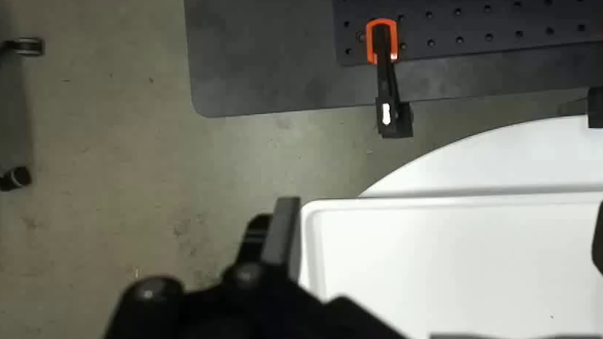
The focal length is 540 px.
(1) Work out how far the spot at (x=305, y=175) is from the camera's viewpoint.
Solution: 1.570 m
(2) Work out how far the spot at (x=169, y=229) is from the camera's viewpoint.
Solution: 1.725 m
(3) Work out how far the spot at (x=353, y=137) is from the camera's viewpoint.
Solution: 1.515 m
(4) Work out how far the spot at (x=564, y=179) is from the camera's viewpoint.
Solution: 0.602 m
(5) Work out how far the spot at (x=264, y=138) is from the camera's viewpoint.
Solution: 1.597 m
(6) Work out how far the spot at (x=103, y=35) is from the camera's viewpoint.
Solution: 1.730 m
